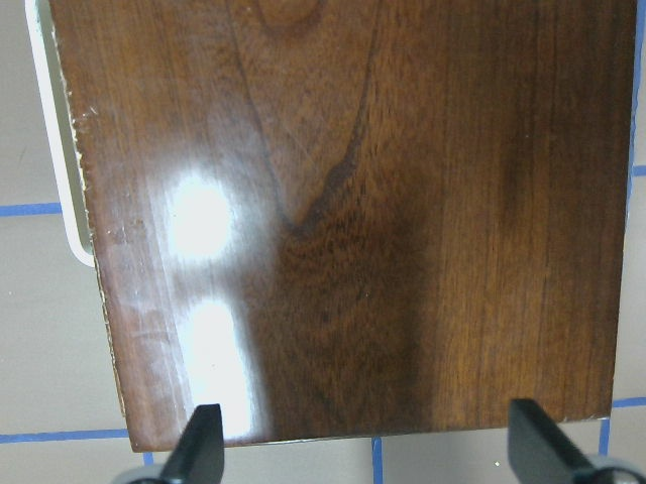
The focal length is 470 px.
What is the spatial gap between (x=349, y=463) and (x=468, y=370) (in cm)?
30.1

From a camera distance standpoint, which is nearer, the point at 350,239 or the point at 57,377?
the point at 350,239

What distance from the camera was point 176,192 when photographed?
22.8cm

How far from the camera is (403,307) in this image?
24.2 centimetres

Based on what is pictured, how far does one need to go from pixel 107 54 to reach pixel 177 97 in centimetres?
3.5

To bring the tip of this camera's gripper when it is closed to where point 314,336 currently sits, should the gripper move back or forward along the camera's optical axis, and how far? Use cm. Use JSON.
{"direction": "forward", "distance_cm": 8.5}

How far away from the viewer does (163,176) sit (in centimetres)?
22.6

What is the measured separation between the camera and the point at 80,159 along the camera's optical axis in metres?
0.222

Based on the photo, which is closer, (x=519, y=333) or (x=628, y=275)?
(x=519, y=333)

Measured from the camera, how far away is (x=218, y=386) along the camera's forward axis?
25.2cm

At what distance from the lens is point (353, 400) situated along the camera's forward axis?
25.3 cm

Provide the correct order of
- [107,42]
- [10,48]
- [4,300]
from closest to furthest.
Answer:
[107,42] < [10,48] < [4,300]

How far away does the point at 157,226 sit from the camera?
231 millimetres

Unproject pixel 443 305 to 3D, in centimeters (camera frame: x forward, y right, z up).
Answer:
(24.2, 6.1, -3.2)

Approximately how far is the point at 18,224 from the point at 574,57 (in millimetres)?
470

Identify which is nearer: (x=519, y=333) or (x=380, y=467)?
(x=519, y=333)

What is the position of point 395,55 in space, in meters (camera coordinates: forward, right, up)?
(0.215, 0.032, 0.086)

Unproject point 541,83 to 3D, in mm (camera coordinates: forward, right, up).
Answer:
(218, 100, 75)

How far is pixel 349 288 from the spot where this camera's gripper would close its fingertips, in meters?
0.086

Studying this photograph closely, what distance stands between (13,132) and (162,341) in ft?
1.009

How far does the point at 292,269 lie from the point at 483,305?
100 mm

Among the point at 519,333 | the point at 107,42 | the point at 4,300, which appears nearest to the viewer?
the point at 107,42

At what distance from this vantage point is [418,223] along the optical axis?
232 millimetres

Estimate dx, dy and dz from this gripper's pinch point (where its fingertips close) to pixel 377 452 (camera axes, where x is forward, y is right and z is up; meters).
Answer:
(0.333, 0.042, -0.162)

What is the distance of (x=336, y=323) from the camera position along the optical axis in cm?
24.4

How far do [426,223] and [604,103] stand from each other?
0.327ft

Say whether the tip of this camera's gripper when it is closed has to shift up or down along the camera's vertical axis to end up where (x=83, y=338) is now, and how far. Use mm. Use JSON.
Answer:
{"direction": "down", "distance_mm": 37}
